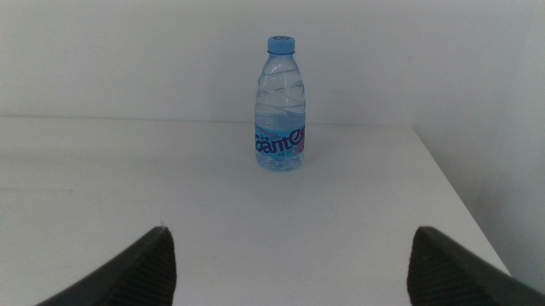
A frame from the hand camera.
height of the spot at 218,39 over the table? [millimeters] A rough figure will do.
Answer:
139 mm
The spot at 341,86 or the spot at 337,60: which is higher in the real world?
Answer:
the spot at 337,60
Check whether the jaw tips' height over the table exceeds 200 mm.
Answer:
no
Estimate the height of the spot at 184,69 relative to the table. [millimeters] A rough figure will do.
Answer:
91 mm
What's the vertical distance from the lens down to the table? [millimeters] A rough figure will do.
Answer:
257 mm
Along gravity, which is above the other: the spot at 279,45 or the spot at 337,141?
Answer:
the spot at 279,45
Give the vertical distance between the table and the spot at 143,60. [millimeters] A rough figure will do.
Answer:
102 mm
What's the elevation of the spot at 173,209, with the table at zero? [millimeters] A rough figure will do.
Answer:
0 mm
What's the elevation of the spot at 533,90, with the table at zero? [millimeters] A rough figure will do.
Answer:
95 mm
